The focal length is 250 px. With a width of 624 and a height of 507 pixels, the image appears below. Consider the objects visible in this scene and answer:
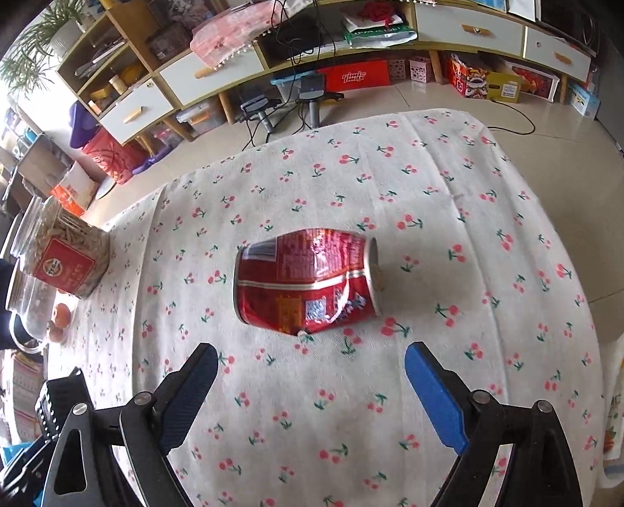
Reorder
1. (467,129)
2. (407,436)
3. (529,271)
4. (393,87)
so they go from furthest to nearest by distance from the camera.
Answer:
(393,87)
(467,129)
(529,271)
(407,436)

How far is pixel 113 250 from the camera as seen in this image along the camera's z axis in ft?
0.885

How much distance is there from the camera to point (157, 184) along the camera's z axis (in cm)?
94.4

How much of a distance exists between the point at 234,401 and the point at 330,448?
0.244 feet

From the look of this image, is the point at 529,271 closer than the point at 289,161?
Yes

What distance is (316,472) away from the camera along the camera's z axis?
0.378 ft

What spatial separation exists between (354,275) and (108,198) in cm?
158.4

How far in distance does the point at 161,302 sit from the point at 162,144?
47.27 inches

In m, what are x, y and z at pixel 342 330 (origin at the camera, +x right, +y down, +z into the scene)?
(0.019, 0.049, 0.155)

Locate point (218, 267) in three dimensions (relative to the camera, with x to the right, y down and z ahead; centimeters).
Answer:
(-7.9, 1.1, 20.4)

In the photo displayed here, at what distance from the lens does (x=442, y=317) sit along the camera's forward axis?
0.141 meters

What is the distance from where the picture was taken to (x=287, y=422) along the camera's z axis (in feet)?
0.447

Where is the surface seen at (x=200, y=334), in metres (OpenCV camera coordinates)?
(-0.089, 0.063, 0.181)

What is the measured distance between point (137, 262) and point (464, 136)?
373mm

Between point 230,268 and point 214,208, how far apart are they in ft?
0.248

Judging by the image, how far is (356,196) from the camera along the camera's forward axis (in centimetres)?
19.8

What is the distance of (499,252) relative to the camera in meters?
0.146

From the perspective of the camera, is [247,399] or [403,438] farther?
[247,399]

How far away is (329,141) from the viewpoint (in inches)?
9.36

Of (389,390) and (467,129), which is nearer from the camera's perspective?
(389,390)

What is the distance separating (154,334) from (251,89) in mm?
924

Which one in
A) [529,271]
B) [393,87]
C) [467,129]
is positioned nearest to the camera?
[529,271]

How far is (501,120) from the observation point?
0.618m
